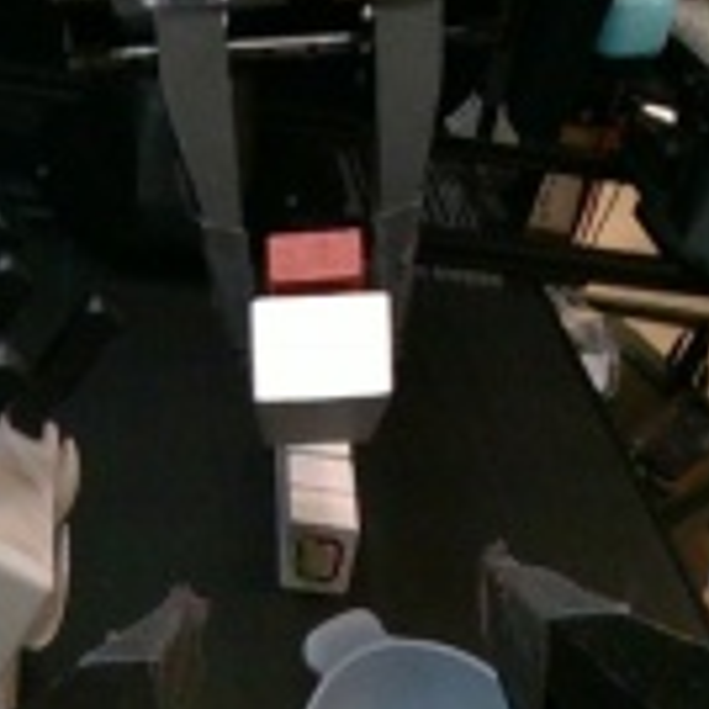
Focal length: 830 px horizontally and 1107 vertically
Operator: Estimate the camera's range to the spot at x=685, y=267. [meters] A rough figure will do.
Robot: 0.82m
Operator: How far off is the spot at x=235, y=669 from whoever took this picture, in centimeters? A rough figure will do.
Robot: 42cm
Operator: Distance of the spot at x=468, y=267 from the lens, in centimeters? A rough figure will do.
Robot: 78cm
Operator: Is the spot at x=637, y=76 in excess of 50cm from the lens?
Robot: yes
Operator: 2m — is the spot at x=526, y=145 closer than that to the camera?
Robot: yes
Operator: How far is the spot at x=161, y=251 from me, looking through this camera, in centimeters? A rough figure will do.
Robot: 67cm
